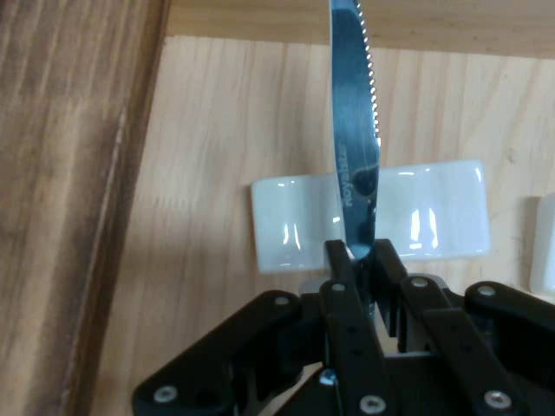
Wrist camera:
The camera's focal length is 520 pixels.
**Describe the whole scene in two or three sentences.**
A black gripper holds a metal knife with a serrated edge, pointing towards the top of the photo. Behind it, a glossy white piece lies on a pale wooden surface, with part of another white object at the right edge. Darker brown wood runs along the left side.

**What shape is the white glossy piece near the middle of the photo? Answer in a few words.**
Roughly rectangular

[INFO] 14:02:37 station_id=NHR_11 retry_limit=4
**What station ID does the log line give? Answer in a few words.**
NHR_11

**What's the camera depth reading for the white rest block at (290, 220), in inches? Digits only.**
8.9

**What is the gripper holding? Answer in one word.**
Knife

**What distance separates the white rest block at (290, 220) from the surface at (24, 107), in inches? Digits only.**
4.4

